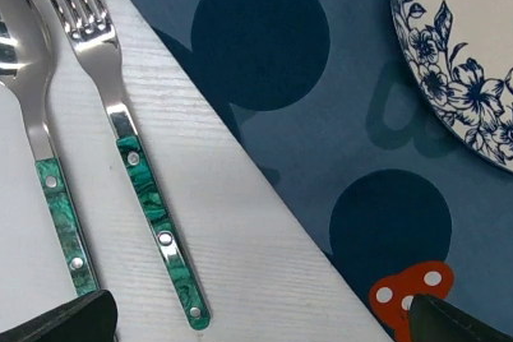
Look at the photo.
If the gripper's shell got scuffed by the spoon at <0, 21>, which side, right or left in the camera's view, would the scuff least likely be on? Right
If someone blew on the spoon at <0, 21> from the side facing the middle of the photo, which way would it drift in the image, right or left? Left
